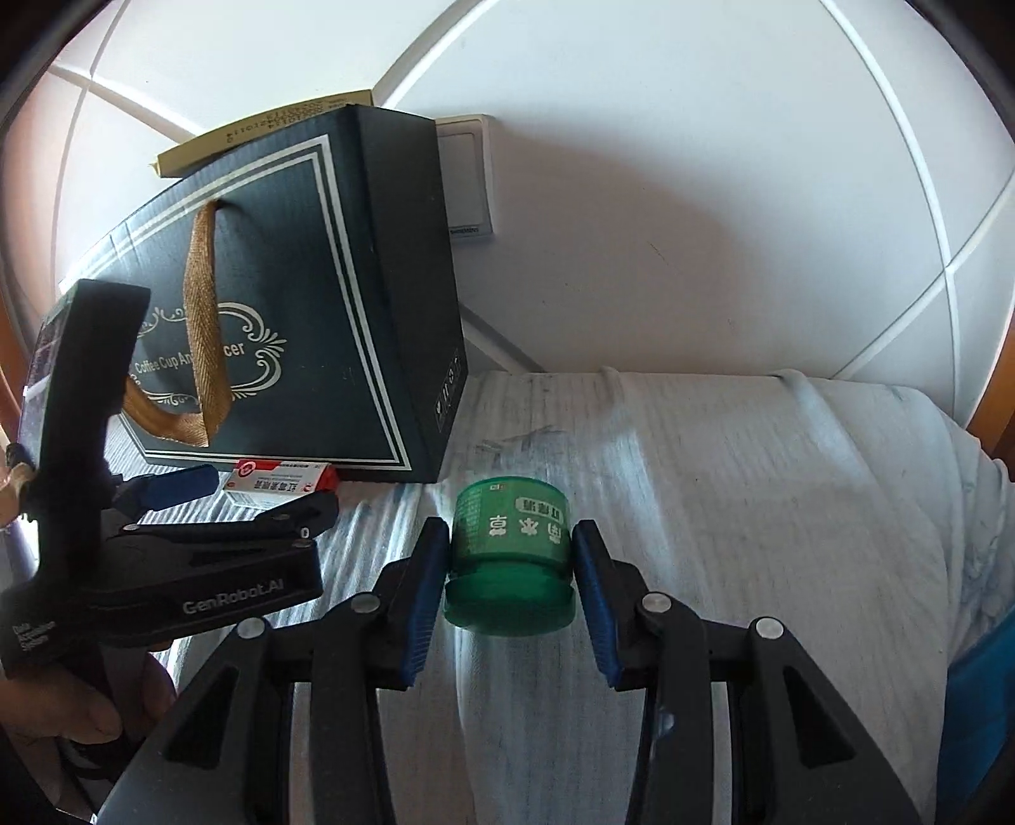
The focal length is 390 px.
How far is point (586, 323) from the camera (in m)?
0.27
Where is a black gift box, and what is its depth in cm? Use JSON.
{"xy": [340, 319], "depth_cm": 14.3}
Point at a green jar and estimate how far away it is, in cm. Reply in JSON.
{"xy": [509, 586], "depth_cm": 10.2}
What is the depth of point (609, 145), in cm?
18.8
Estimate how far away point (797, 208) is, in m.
0.19
